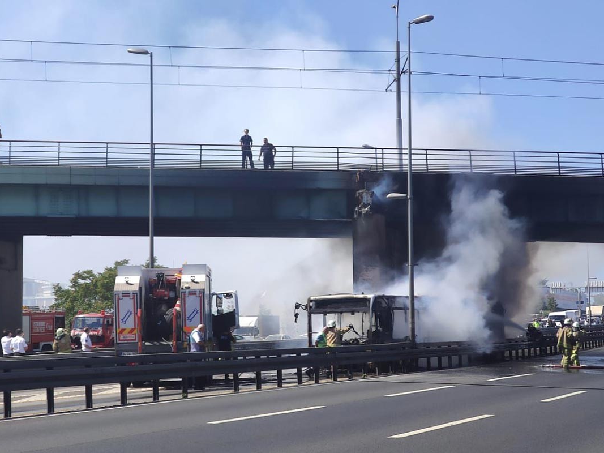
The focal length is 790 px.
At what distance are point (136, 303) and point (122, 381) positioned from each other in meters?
7.41

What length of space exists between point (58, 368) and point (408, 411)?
255 inches

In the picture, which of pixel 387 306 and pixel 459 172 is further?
pixel 459 172

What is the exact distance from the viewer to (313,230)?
42356 millimetres

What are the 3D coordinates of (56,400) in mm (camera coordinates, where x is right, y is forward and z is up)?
(-5718, 18238, -4061)

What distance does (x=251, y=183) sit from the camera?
34.8 m

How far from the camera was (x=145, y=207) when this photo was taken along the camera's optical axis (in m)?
34.3

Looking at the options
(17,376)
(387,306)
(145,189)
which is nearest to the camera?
(17,376)

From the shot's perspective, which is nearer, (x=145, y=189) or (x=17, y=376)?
(x=17, y=376)

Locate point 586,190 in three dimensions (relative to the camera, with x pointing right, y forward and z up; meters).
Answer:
(12.97, 36.02, 1.64)

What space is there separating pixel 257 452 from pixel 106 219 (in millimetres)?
27010

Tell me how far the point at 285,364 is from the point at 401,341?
6.92 m

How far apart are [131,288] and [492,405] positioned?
39.9 feet

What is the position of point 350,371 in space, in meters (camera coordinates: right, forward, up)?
(1.31, 21.33, -3.93)

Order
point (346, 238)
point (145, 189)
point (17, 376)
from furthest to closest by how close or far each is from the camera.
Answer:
point (346, 238) → point (145, 189) → point (17, 376)

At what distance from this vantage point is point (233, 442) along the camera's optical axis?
31.9ft

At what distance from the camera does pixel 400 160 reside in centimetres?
3669

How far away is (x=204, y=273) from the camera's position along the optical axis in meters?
22.9

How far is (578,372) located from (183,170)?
62.4 feet

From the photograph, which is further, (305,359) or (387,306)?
(387,306)

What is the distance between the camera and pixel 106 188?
1342 inches

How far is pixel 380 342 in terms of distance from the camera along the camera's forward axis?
79.3 feet

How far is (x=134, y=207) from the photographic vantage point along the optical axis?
34.2m
